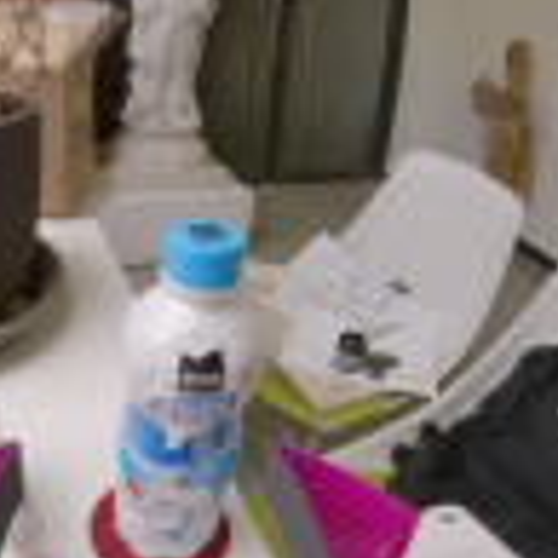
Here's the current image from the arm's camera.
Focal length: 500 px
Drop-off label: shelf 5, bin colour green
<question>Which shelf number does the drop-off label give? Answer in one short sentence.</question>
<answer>The drop-off label gives shelf 5.</answer>
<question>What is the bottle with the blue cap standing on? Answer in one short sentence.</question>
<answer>The bottle is standing on a round red coaster on the white table.</answer>
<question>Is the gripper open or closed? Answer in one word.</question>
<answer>Open</answer>
<question>Report the depth value at the spot at (555, 445). I need it in m. Digits only.</question>
<answer>0.58</answer>
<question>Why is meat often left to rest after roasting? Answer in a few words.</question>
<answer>So it keeps its juices</answer>
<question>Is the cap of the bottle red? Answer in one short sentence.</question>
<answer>No, the bottle's cap is blue.</answer>
